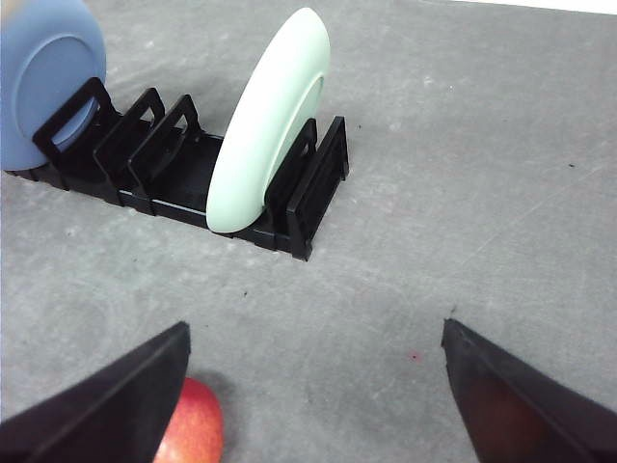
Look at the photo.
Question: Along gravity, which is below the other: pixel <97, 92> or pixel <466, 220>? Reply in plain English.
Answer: Pixel <466, 220> is lower.

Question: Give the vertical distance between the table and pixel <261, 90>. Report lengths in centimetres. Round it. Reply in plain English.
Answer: It's 18 cm up.

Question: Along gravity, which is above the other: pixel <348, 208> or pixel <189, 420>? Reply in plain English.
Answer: Pixel <189, 420> is higher.

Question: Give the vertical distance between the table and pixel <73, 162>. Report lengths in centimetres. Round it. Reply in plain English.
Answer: Its height is 2 cm.

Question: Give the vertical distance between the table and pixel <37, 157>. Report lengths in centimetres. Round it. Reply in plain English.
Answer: It's 5 cm up.

